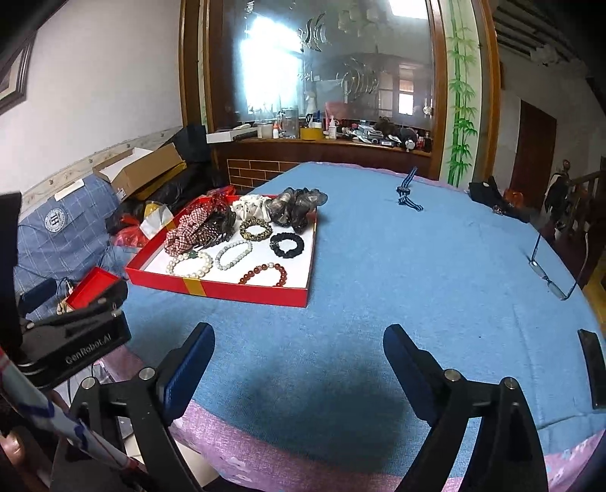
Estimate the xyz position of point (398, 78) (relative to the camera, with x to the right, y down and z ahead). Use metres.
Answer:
(0.468, -0.864, 0.764)

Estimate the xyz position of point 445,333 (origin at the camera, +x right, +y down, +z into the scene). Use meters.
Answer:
(0.168, 0.083, 0.219)

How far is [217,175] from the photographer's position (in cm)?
130.4

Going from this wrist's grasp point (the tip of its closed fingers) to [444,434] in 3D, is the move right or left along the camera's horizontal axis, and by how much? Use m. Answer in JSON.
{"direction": "right", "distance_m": 0.039}

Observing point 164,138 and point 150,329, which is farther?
point 164,138

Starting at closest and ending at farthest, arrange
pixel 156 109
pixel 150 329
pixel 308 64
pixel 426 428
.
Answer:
pixel 426 428 → pixel 150 329 → pixel 308 64 → pixel 156 109

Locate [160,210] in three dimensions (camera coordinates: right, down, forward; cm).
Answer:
(-58.6, -21.5, 84.6)

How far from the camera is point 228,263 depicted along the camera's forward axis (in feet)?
1.064

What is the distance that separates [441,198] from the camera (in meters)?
0.581

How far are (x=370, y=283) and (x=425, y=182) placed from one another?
24.32 inches

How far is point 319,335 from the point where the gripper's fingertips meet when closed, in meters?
0.114

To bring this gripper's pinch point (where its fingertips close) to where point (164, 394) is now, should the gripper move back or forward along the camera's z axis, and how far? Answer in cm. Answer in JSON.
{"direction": "back", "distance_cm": 7.0}

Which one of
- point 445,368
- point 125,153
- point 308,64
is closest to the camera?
point 445,368

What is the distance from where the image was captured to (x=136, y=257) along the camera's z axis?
29.9 centimetres

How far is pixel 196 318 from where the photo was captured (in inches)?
9.80

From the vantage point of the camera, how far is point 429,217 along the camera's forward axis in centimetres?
47.1

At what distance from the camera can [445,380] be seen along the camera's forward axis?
0.208 ft

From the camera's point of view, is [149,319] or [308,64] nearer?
[149,319]

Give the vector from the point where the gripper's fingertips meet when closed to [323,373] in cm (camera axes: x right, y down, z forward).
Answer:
(2.1, 6.7, 6.7)

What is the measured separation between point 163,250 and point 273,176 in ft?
2.923

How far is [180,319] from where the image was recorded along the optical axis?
0.806 feet

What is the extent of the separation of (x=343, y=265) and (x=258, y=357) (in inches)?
7.08

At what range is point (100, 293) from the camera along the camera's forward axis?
12.5 centimetres

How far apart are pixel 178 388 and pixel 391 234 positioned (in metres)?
0.409

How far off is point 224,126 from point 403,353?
1.536 meters

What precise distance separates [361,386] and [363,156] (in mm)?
939

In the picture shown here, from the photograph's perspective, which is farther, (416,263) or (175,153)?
(175,153)
